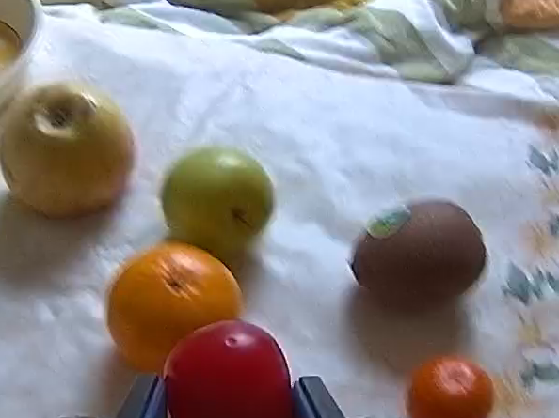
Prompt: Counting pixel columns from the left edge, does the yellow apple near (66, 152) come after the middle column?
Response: no

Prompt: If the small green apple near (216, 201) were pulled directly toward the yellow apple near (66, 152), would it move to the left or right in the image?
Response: left

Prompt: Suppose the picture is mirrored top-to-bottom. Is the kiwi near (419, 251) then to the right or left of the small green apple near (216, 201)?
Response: right

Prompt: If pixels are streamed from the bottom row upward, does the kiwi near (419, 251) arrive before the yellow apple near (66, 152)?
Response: yes

